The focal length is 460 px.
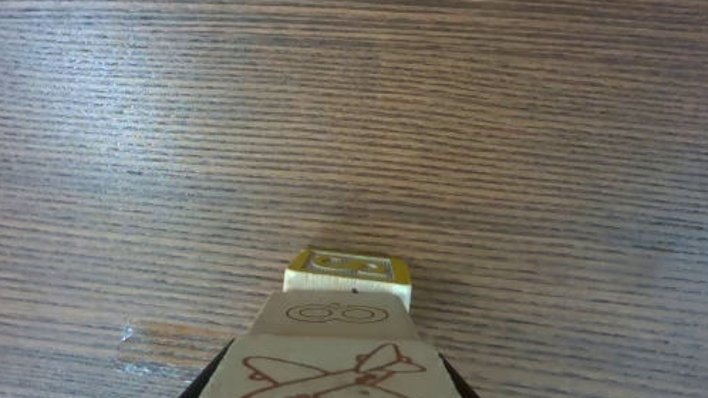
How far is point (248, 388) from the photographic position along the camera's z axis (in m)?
0.062

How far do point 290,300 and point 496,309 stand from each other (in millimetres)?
67

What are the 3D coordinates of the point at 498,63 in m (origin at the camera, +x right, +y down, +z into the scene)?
(0.041, -0.038, 0.131)

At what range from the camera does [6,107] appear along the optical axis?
0.138 m

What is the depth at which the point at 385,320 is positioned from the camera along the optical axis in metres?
0.089

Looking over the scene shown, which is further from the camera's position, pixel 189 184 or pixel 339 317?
pixel 189 184

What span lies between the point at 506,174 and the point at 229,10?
9.4cm

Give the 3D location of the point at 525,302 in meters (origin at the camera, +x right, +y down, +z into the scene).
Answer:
(0.049, 0.030, 0.136)

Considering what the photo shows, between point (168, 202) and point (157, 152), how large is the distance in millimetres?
16

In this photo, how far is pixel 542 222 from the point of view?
134 mm

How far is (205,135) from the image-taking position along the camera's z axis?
0.136 metres

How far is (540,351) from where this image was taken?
137 millimetres

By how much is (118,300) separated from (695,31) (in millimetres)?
185

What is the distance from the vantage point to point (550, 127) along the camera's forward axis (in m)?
0.132

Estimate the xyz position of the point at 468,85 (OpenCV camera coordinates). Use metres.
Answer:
(0.032, -0.032, 0.132)

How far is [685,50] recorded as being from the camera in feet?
0.424

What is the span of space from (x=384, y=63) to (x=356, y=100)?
13mm

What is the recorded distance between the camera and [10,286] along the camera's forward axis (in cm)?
14.2

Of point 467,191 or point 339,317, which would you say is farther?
point 467,191

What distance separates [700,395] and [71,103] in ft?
0.672
